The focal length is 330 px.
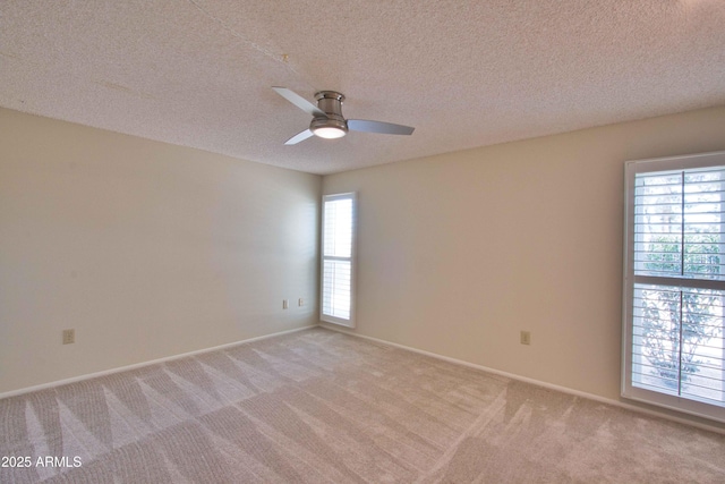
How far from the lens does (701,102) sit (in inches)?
90.9

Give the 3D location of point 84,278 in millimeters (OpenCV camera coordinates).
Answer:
(-2553, 333, 3016)

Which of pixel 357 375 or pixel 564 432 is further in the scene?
pixel 357 375

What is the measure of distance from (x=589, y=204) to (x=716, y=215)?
0.75 meters

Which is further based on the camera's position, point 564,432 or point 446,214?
point 446,214

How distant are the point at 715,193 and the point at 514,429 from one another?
2127 mm

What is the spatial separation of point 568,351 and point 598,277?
0.71 m

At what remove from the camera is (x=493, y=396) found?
2.80 meters

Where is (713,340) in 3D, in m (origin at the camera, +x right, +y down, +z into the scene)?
(2.40, 0.67, 2.25)

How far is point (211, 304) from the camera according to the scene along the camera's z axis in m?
3.87

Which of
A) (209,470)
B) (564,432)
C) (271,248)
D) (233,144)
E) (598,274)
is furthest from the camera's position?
(271,248)

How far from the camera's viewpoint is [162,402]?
262 centimetres

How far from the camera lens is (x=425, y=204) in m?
3.87

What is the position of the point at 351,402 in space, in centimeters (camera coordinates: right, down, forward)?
(-9, 129, 264)

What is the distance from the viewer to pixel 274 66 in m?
1.89

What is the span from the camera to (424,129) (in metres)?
2.92

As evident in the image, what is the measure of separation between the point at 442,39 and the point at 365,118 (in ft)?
3.60

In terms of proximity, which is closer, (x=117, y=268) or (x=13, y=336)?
(x=13, y=336)

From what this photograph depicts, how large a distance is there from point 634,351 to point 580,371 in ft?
1.51

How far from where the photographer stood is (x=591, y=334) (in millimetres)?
2795

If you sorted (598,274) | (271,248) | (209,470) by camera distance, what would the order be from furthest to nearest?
1. (271,248)
2. (598,274)
3. (209,470)

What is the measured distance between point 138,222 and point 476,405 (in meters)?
3.59

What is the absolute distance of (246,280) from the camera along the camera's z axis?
4.20 meters
